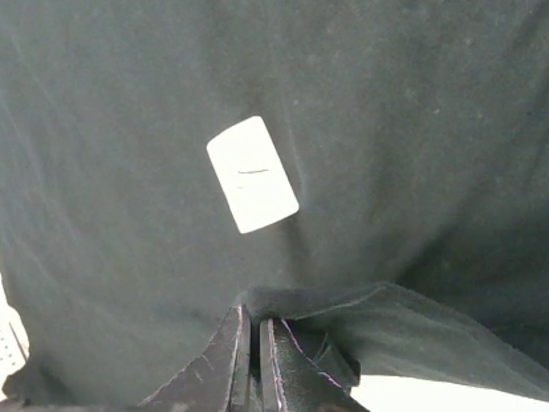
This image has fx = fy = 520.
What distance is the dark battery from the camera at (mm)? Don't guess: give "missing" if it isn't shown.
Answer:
missing
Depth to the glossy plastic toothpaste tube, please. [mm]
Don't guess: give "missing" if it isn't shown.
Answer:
missing
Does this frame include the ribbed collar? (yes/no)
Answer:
No
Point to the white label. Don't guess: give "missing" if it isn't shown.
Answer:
(251,175)
